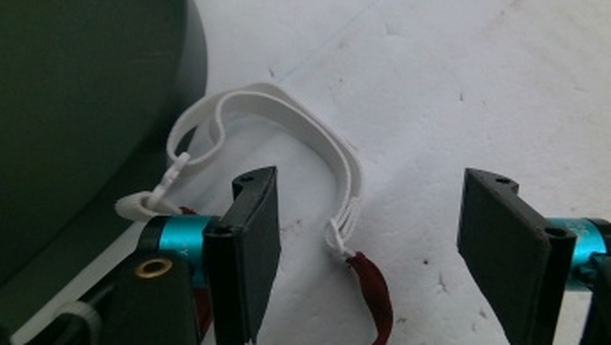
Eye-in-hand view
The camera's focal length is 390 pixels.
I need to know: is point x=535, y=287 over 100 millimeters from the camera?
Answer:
Nope
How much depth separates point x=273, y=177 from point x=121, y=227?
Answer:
28 millimeters
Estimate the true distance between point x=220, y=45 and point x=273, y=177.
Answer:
73 millimeters
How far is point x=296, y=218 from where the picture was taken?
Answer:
130 millimeters
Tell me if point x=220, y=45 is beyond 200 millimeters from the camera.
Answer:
Nope
